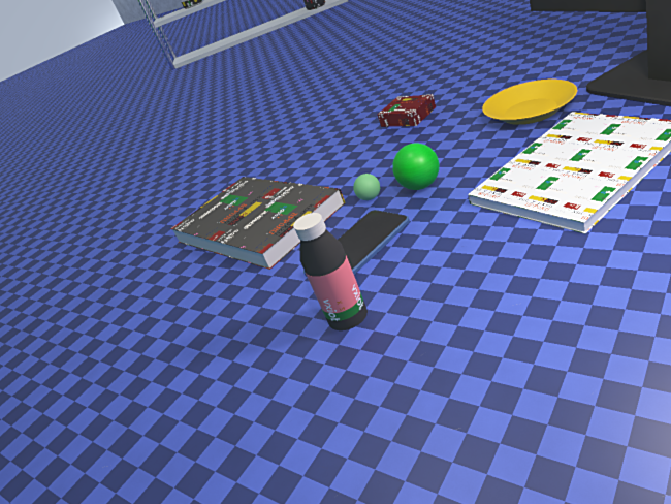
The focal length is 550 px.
How far back from the lens is the plate at column 530, row 101? In m, please. Roughly is fine. Digits only.
0.91
Which is further into the scene, the box at column 407, row 111 or the book at column 256, row 219?
box
the spot at column 39, row 329 further from lens than the bottle at column 329, row 274
Yes.
